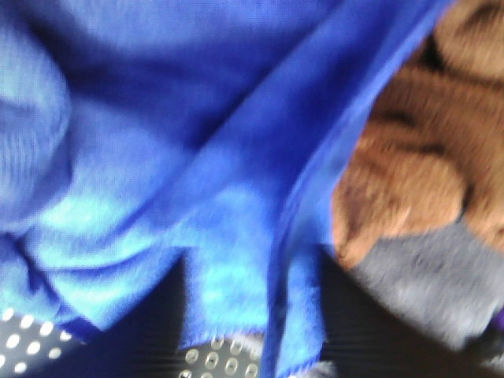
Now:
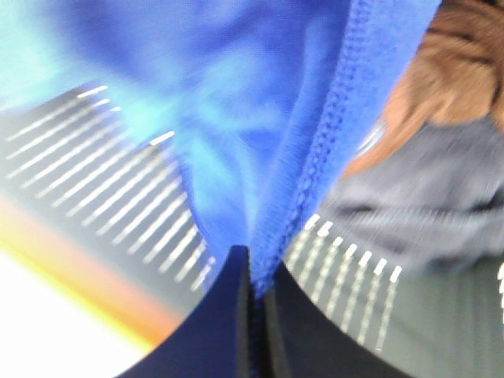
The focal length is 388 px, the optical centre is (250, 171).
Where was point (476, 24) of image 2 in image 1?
[418, 104]
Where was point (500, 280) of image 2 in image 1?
out of view
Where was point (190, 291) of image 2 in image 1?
out of view
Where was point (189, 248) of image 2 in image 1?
out of view
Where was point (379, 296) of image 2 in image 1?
out of view
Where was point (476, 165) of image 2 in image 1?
[457, 291]
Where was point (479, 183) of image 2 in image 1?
[466, 314]
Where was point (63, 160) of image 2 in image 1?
out of view
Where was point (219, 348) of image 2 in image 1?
on the gripper
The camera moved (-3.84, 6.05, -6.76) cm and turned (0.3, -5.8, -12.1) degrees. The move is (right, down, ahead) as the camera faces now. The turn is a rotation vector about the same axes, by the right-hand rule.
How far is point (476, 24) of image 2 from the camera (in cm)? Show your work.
Same point in image 1: (418, 104)
Lens distortion: small
Without the rotation = (418, 104) rotated by (-0.3, 5.8, 12.1) degrees = (477, 145)
Disparity in y = 145 - 24 = 121 px
Pixels from centre = 145 - 171 = -26 px
Depth = (focal length × move down - pixels from centre × move ahead) / disparity = (388 × 6.05 - (-26) × (-6.76)) / 121 = (2347.4 - 175.76) / 121 = 2171.64 / 121 = 17.9 cm
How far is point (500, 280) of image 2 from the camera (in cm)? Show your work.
Same point in image 1: out of view, so can't triangulate
Depth ≈ 23.3 cm
